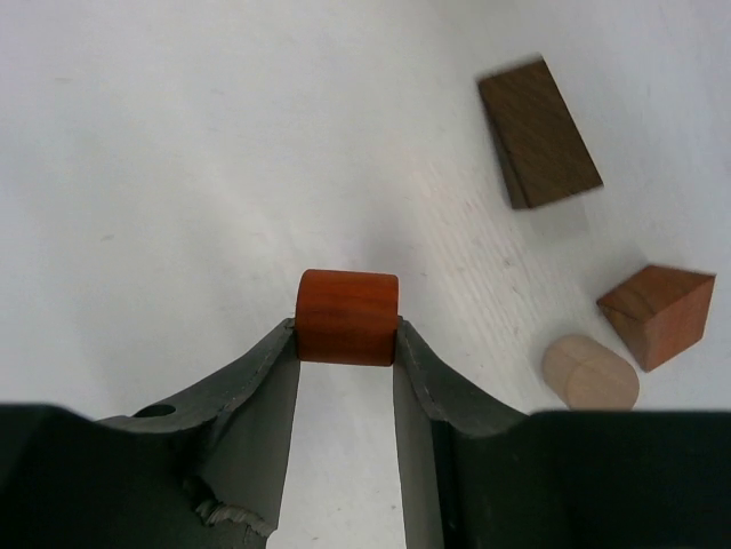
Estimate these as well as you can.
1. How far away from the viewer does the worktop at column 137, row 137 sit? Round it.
20 centimetres
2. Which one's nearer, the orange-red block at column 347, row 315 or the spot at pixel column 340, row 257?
the orange-red block at column 347, row 315
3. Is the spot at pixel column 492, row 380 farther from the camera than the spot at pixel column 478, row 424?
yes
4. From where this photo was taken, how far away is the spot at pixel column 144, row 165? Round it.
21 centimetres
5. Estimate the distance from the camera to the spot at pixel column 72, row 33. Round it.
20 centimetres
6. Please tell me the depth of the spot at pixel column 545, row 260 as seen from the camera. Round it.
20 centimetres
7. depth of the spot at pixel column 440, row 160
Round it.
20 centimetres
